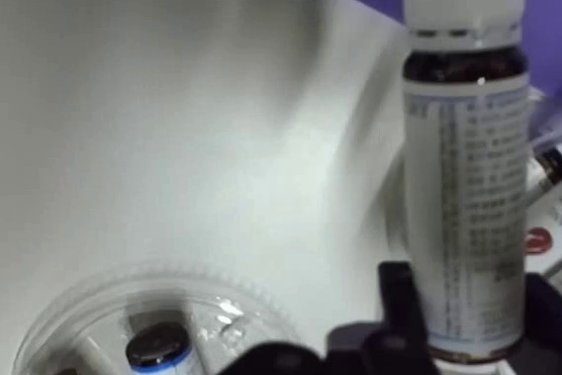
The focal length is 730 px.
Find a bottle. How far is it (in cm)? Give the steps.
Location: (466, 170)
Edge pixels: (403, 163), (528, 164)
Apparent size = √((528 - 403)² + (164 - 163)²) = 125 px
Actual size ≈ 2.6 cm
Distance = focal length × actual size / apparent size = 730 × 2.6 / 125 = 15.2 cm
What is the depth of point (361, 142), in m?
0.27
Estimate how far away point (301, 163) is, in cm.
26.5
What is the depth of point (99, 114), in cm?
24.7
